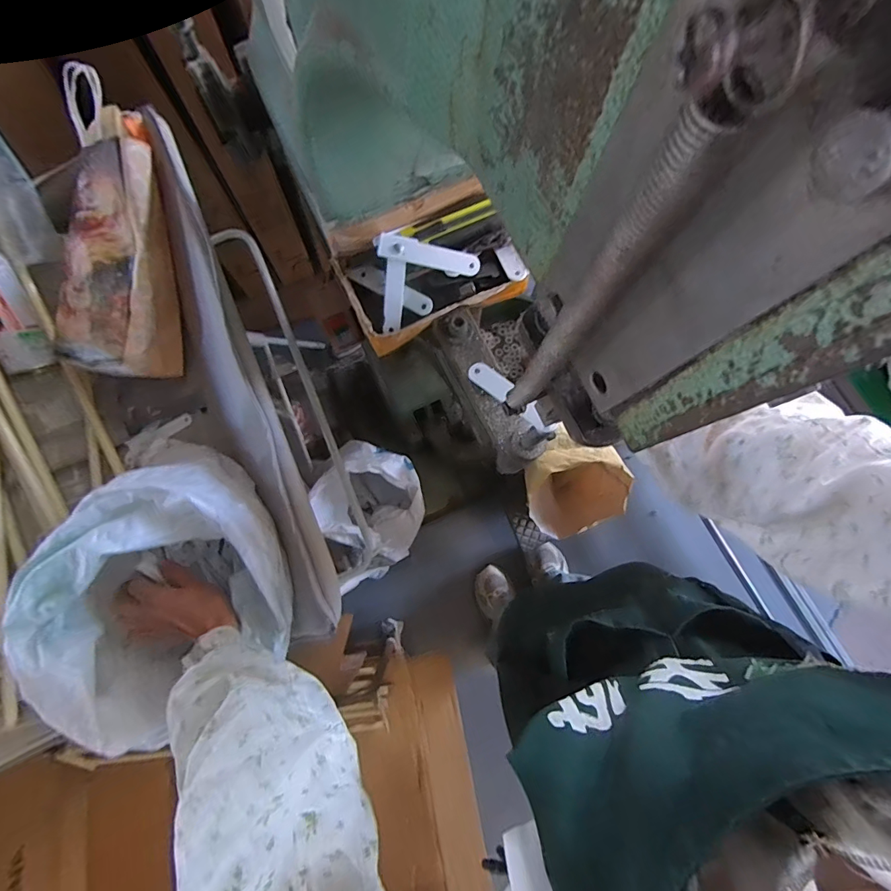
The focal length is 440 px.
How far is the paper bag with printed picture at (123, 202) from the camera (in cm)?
57.0
